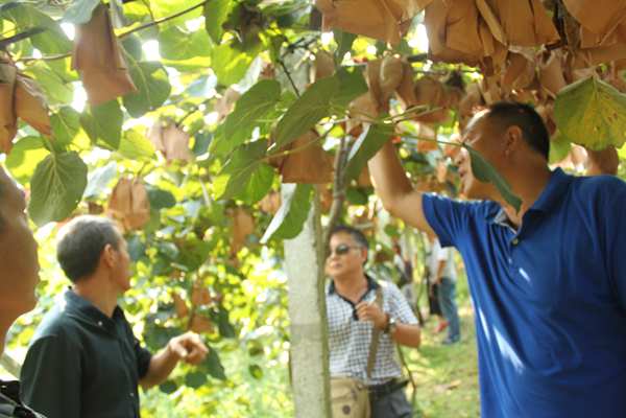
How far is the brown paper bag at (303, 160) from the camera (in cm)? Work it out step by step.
Endpoints: (309, 130), (309, 184)
Real span ≈ 10.0 cm
Span in pixels = 184 − 130 = 54 px
Focal length ≈ 690 px
Distance from the camera = focal length × real span ÷ span in pixels = 690 × 10.0 ÷ 54 = 127.8 cm
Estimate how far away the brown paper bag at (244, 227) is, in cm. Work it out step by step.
Endpoints: (238, 207), (236, 253)
Real span ≈ 17.9 cm
Span in pixels = √((238 − 236)² + (253 − 207)²) = 46 px
Distance from the camera = focal length × real span ÷ span in pixels = 690 × 17.9 ÷ 46 = 268.5 cm
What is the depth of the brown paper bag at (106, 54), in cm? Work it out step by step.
Endpoints: (97, 6), (126, 94)
Real span ≈ 12.4 cm
Span in pixels = √((126 − 97)² + (94 − 6)²) = 93 px
Distance from the camera = focal length × real span ÷ span in pixels = 690 × 12.4 ÷ 93 = 92.0 cm
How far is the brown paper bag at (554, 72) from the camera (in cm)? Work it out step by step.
Endpoints: (547, 59), (554, 96)
Real span ≈ 6.8 cm
Span in pixels = √((554 − 547)² + (96 − 59)²) = 38 px
Distance from the camera = focal length × real span ÷ span in pixels = 690 × 6.8 ÷ 38 = 123.5 cm
